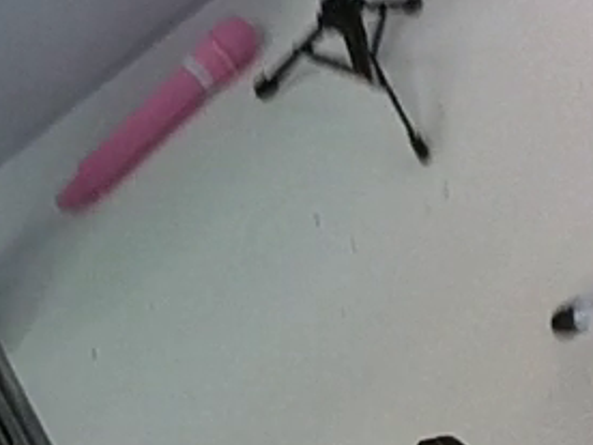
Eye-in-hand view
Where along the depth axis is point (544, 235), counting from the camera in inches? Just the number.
20.3
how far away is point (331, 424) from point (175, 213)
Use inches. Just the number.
8.9
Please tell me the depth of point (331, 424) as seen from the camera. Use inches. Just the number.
19.4
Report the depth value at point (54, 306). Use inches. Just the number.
23.4
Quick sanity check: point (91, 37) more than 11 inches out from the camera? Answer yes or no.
Yes
